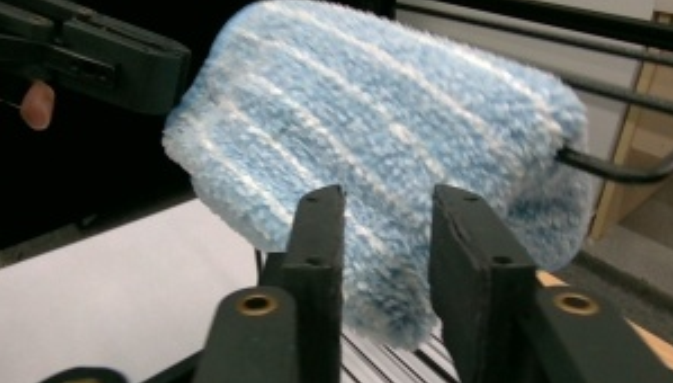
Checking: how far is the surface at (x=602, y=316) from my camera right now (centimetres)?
6.6
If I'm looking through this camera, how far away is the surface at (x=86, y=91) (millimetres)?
181
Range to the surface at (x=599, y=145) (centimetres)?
134.6
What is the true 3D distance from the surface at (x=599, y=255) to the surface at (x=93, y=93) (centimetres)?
153.2
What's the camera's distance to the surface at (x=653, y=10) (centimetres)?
110.2
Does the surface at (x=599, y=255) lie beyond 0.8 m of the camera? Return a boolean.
True
